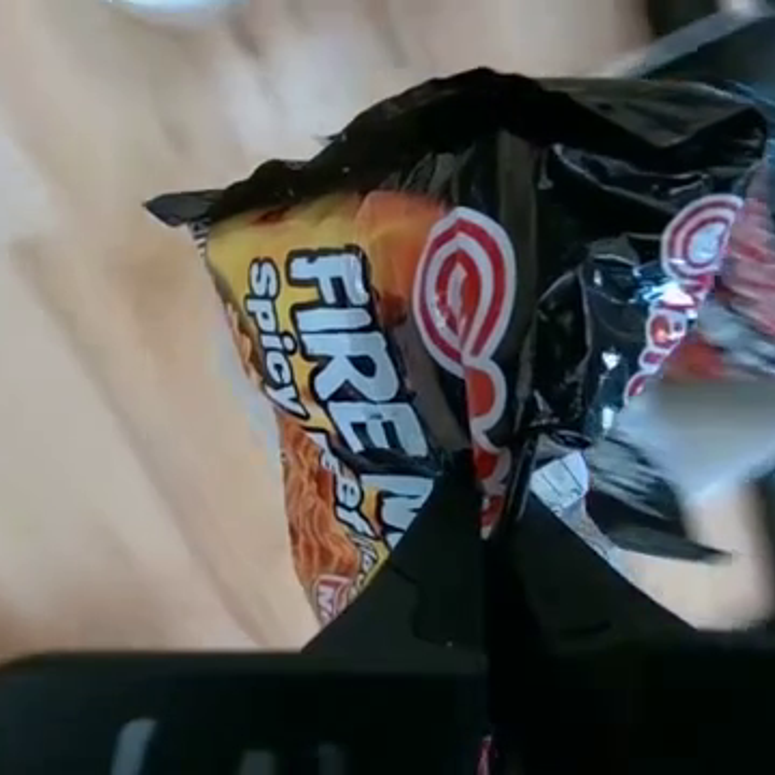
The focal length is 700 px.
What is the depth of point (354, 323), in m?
0.11
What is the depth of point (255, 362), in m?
0.13
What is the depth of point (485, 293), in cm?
9.3
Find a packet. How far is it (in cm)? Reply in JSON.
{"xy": [461, 268], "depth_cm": 9.4}
